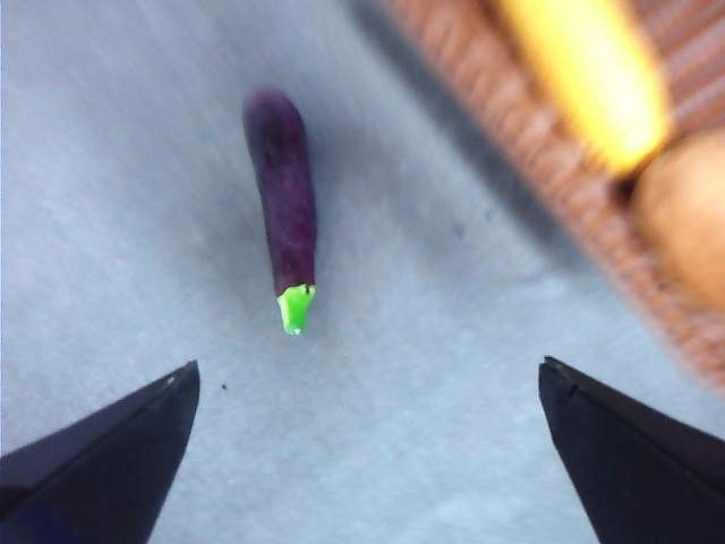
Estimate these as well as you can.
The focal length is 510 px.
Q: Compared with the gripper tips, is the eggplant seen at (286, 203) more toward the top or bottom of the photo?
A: top
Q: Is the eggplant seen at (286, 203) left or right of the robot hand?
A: left
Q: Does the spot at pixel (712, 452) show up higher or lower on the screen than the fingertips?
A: lower
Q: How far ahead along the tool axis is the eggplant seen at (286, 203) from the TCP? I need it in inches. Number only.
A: 8.8
